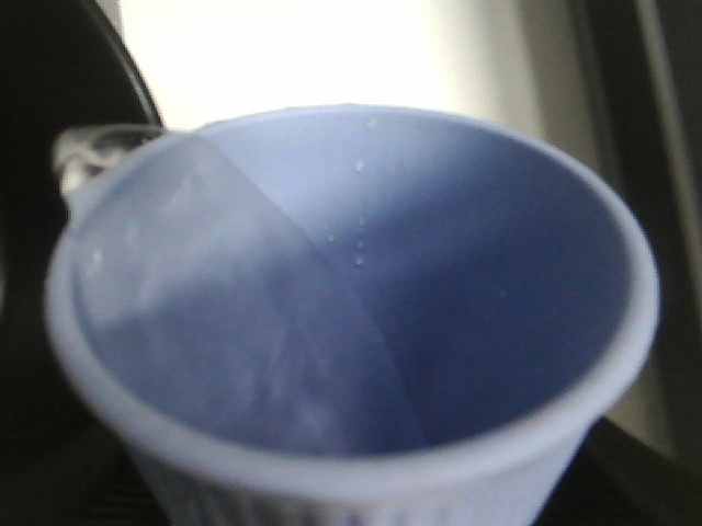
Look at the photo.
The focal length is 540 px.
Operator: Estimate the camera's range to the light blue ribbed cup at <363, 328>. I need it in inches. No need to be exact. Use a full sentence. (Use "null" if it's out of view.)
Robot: The z-distance from the camera to the light blue ribbed cup at <363, 328> is 5 inches.
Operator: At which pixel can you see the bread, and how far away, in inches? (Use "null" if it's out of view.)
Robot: null
